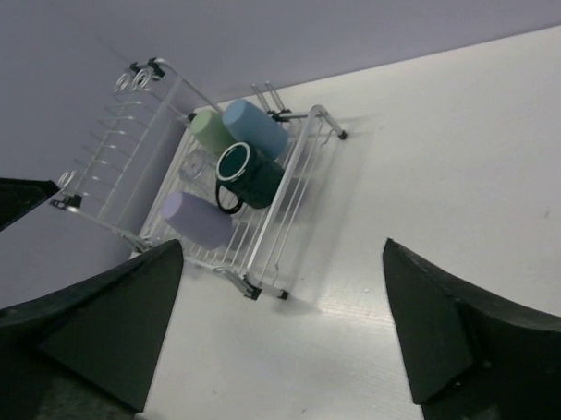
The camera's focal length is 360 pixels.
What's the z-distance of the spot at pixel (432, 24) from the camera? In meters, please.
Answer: 0.55
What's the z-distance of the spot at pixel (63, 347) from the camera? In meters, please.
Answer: 0.08
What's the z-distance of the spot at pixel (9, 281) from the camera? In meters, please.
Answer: 0.72
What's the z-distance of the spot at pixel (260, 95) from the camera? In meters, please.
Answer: 0.63
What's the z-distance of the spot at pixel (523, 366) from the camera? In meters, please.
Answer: 0.06
